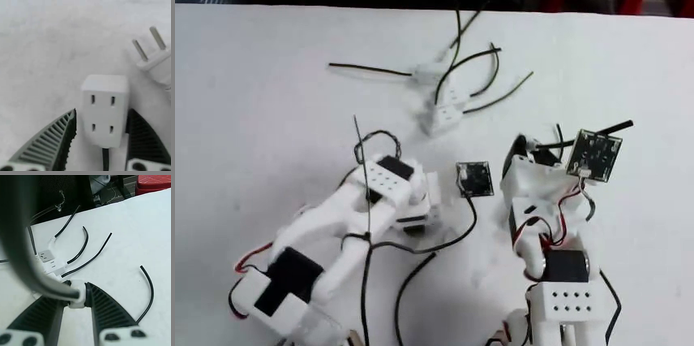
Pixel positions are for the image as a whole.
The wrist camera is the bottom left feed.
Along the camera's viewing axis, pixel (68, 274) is 29.6 centimeters out.
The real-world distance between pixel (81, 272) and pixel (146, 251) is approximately 12.3 centimeters.
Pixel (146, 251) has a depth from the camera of 29.2 centimeters.
